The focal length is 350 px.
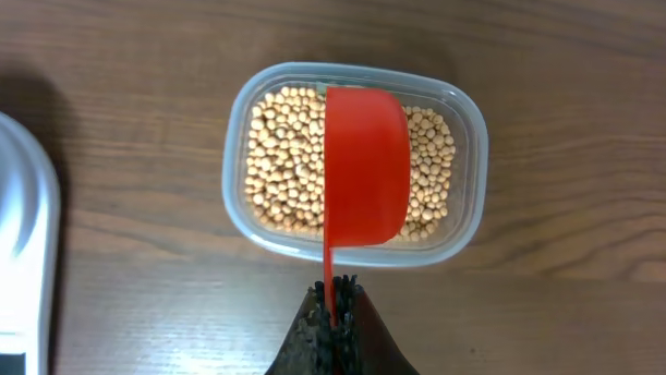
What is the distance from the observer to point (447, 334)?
0.289m

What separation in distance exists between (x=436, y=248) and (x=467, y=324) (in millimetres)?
112

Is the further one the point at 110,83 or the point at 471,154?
the point at 110,83

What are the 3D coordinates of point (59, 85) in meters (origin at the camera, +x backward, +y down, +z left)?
(-0.269, -0.079, 0.213)

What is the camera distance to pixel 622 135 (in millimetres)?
309

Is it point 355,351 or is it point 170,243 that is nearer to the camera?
point 355,351

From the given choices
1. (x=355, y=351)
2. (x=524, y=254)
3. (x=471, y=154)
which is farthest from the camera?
(x=524, y=254)

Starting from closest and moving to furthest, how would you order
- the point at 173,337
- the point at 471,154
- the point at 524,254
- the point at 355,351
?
the point at 355,351, the point at 471,154, the point at 173,337, the point at 524,254

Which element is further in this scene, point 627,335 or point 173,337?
point 627,335

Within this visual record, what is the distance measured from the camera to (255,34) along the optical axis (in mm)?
283

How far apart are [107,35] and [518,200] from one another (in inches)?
14.12

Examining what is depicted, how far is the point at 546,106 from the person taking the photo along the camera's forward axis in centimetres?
30.4

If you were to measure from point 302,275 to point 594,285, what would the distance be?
0.247 metres

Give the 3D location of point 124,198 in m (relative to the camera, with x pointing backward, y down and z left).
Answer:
(-0.271, 0.009, 0.162)

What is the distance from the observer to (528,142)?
0.301m

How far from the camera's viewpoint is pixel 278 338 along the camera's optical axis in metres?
0.277

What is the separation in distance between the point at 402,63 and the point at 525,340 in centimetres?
25.1

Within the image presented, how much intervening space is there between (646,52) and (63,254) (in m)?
0.513

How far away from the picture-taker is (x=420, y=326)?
28.7 cm

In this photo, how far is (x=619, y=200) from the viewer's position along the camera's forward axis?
30.6 cm

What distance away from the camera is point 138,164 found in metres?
0.272

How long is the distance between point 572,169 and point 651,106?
92 millimetres

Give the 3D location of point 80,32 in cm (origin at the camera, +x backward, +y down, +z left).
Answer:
(-27.2, -12.2, 19.9)
